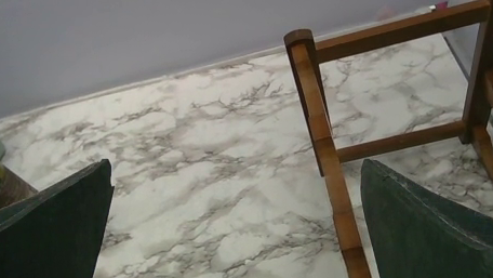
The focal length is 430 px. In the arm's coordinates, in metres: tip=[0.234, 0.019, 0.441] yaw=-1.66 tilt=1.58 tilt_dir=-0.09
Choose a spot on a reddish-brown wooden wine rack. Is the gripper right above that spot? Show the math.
Reddish-brown wooden wine rack: at (334, 167)
Spot straight below the gripper: below the image
Offset right in the image ≈ 0.028 m
Offset up in the image ≈ 0.114 m
Image right, in the arm's axes = (cos(yaw), sin(yaw)) = (cos(-1.66), sin(-1.66)) = (-0.089, -0.996)
Image up, in the arm's axes = (-sin(yaw), cos(yaw)) = (0.996, -0.089)
Move = offset right · image right + offset up · image up = 0.028 · (-0.089, -0.996) + 0.114 · (0.996, -0.089) = (0.111, -0.038) m
Goal = tip + move = (0.234, 0.019) + (0.111, -0.038) = (0.345, -0.019) m
Length of the move = √(0.111² + (-0.038)²) = 0.117 m
Lined up (within 0.02 m)? 0.117 ≥ 0.02, so no
